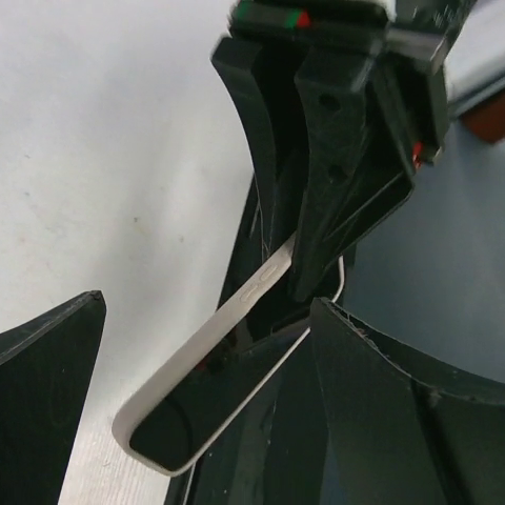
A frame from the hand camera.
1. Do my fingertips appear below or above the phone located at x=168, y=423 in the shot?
Above
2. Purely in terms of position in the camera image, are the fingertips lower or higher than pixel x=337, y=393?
Higher
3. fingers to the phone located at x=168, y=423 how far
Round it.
Around 3 in
